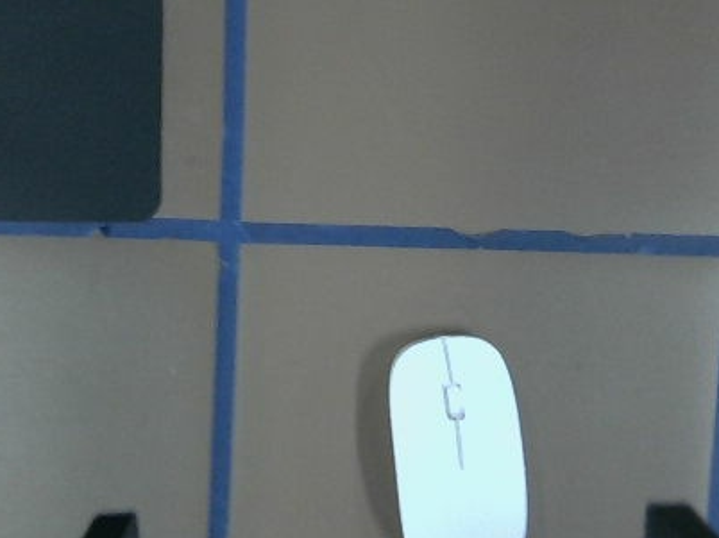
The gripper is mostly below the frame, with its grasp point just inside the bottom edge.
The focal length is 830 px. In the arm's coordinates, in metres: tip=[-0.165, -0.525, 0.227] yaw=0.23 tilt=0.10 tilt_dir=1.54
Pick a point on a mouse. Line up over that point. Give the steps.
Mouse: at (455, 419)
Where the gripper would land: (340, 344)
Gap right in the image: about 0.050 m
Gap up in the image: about -0.031 m
Image right, in the arm's axes = (cos(yaw), sin(yaw)) = (cos(0.23), sin(0.23)) = (0.974, 0.228)
Image up, in the arm's axes = (-sin(yaw), cos(yaw)) = (-0.228, 0.974)
Move = gap right * image right + gap up * image up = 0.050 * (0.974, 0.228) + (-0.031) * (-0.228, 0.974) = (0.056, -0.019) m
New position = tip + move = (-0.165, -0.525) + (0.056, -0.019) = (-0.109, -0.544) m
Distance to move = sqrt(0.056^2 + (-0.019)^2) = 0.059 m
Lined up to begin with (within 0.02 m)? 0.059 >= 0.02, so no
